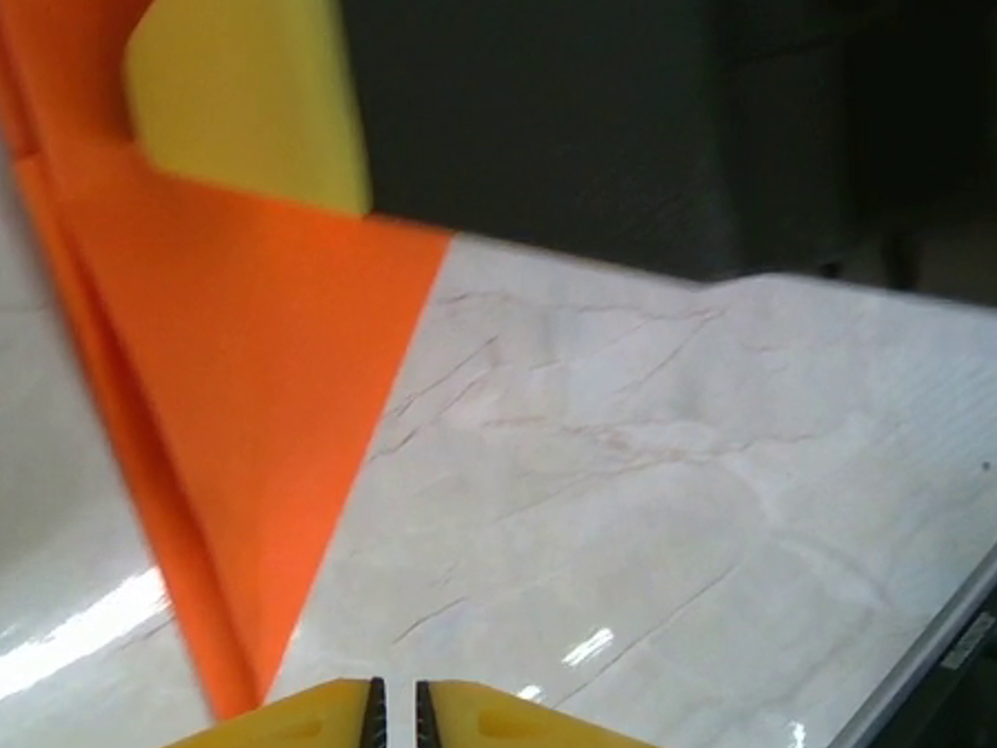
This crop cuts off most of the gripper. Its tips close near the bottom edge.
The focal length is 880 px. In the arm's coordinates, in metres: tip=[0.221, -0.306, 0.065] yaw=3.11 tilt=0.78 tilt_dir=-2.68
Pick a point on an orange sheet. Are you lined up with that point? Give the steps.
Orange sheet: at (240, 325)
Going straight down, the gripper lands at: (185, 604)
Error right in the picture ≈ 0.009 m
Error up in the picture ≈ 0.041 m
Picture right, in the arm's axes = (cos(yaw), sin(yaw)) = (cos(3.11), sin(3.11)) = (-1.000, 0.032)
Picture up, in the arm's axes = (-sin(yaw), cos(yaw)) = (-0.032, -1.000)
Move = error right · picture right + error up · picture up = 0.009 · (-1.000, 0.032) + 0.041 · (-0.032, -1.000) = (-0.010, -0.041) m
New position = tip + move = (0.221, -0.306) + (-0.010, -0.041) = (0.211, -0.347) m
Length of the move = √((-0.010)² + (-0.041)²) = 0.042 m
Lined up (within 0.02 m)? 0.042 ≥ 0.02, so no
